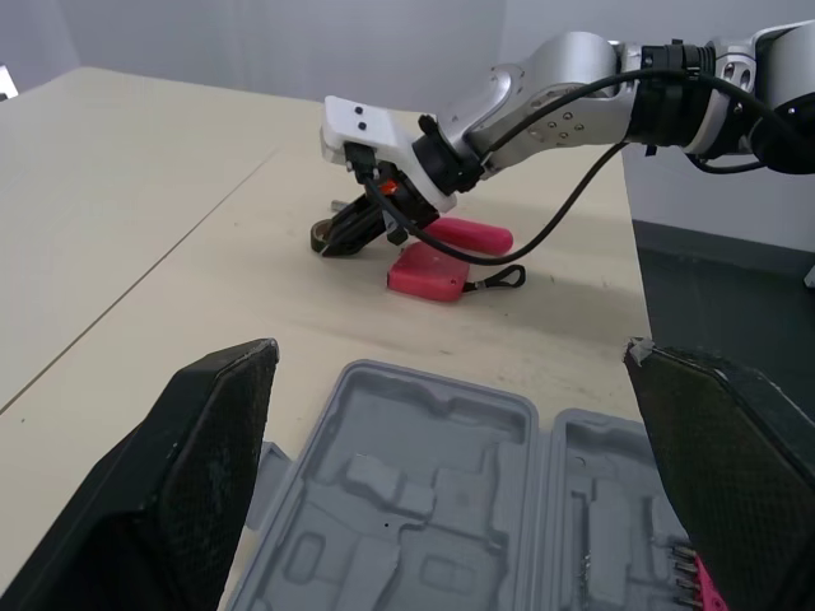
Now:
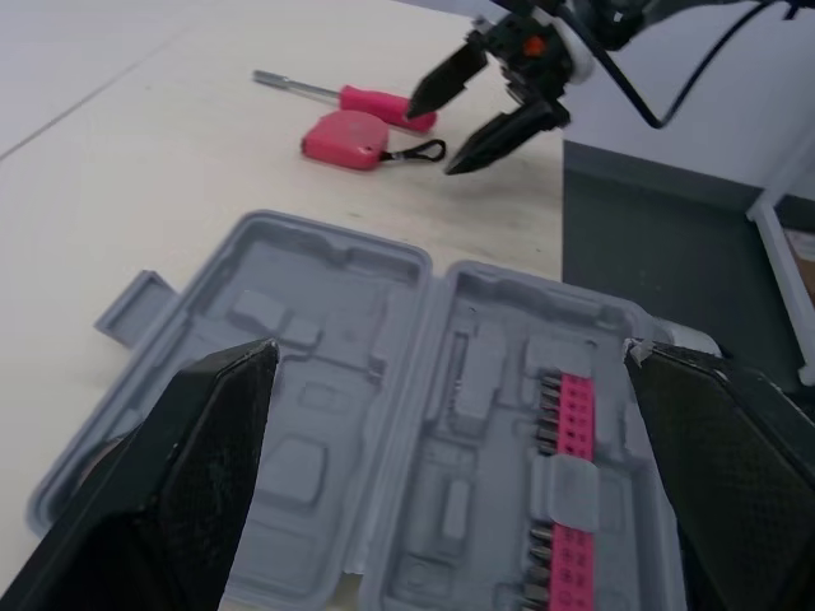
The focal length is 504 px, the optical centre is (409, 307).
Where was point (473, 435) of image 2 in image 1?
out of view
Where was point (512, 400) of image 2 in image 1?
[644, 573]
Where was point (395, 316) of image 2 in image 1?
[508, 476]
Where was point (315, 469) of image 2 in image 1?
out of view
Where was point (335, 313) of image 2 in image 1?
[445, 473]
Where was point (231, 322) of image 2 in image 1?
[345, 490]
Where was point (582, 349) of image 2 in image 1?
hidden
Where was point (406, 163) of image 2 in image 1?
[489, 291]
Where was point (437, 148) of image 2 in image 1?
[516, 273]
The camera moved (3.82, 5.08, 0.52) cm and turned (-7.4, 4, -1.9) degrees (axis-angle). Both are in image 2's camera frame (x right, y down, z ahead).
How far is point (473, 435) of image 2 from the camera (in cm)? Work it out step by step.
In image 1: out of view, so can't triangulate
Depth by eye ≈ 23.5 cm
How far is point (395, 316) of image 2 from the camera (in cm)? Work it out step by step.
In image 1: (508, 476)
Lens distortion: small
With the camera's turn undone = (508, 476) rotated by (7.4, -4, 1.9) degrees = (465, 407)
Disparity in y = 407 - 316 = 91 px
Pixels from centre = 407 - 307 = 100 px
Depth = (focal length × move down - pixels from centre × move ahead) / disparity = (504 × 5.08 - 100 × 0.52) / 91 = (2560.32 - 52) / 91 = 2508.32 / 91 = 27.6 cm
